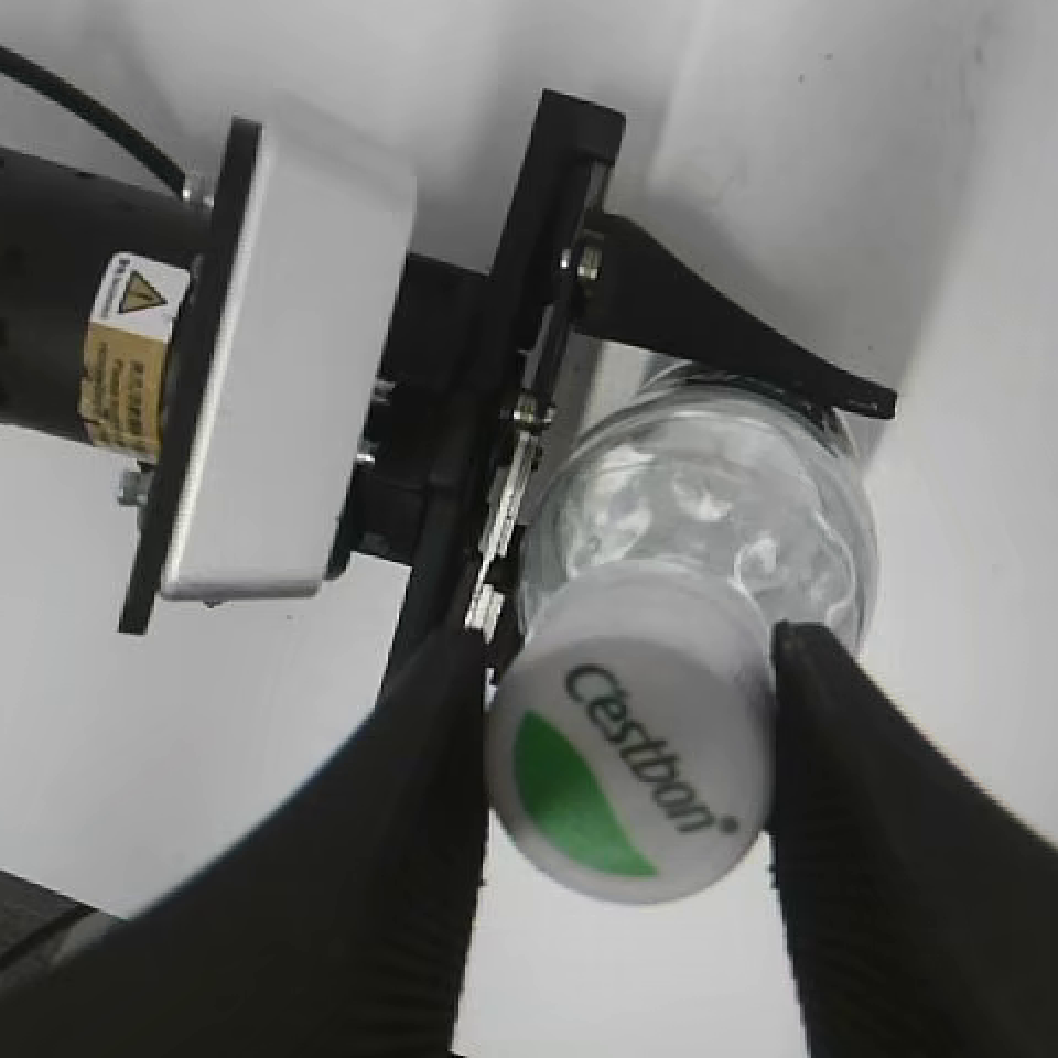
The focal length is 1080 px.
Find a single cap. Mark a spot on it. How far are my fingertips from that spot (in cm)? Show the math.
Where the fingertips would meet: at (634, 714), depth ≈ 12.1 cm
Single cap: at (629, 757), depth ≈ 11.5 cm
Forward = object depth − fingertip depth = 11.5 − 12.1 = -0.6 cm
Right of the fingertips ≈ 0.0 cm
Down from the fingertips ≈ 0.3 cm
Total distance = √(forward² + right² + down²) = √((-0.6)² + 0.0² + 0.3²) = 0.7 cm
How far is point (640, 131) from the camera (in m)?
0.27
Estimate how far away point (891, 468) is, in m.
0.28
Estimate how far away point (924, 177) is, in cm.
25.9
